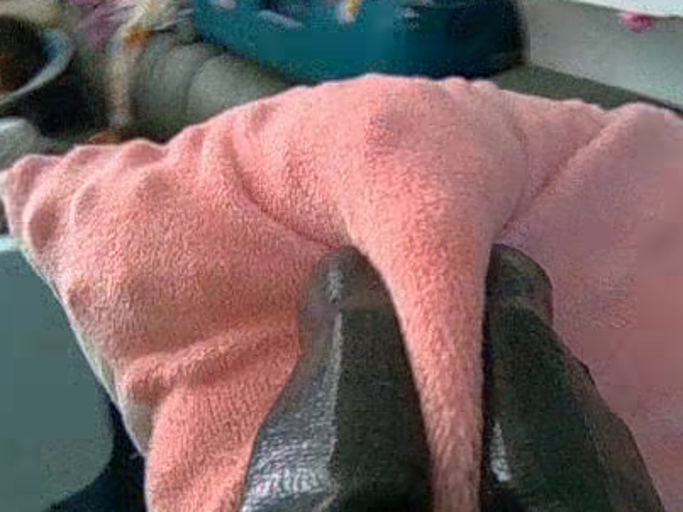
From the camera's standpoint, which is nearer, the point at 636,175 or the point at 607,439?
the point at 607,439

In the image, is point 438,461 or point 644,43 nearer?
point 438,461

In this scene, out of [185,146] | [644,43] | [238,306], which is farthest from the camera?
[644,43]

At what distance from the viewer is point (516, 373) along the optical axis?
63 millimetres

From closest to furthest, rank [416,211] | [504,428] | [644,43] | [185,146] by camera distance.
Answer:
[504,428]
[416,211]
[185,146]
[644,43]

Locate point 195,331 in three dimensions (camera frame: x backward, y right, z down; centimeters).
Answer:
(-11.3, -2.3, 1.2)

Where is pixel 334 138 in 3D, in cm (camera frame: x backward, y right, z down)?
(-10.8, -0.1, -1.8)

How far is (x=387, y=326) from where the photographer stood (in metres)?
0.070

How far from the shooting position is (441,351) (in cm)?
6.6

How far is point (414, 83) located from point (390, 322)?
0.185 ft

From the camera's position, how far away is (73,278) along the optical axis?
12.1 centimetres

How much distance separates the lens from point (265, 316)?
0.365ft

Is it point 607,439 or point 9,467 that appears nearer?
point 607,439

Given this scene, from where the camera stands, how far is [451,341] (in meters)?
0.066

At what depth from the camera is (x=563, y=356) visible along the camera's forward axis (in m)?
0.066

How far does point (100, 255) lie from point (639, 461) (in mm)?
92

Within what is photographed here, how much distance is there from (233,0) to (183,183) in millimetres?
996

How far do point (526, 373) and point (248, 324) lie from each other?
57 millimetres

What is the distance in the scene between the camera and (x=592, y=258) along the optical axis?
0.117 metres

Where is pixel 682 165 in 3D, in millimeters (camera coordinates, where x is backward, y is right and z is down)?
(-136, 69, -18)

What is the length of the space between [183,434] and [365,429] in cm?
5.0

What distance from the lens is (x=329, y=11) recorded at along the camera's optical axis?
879mm

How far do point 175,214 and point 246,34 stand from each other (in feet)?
3.239
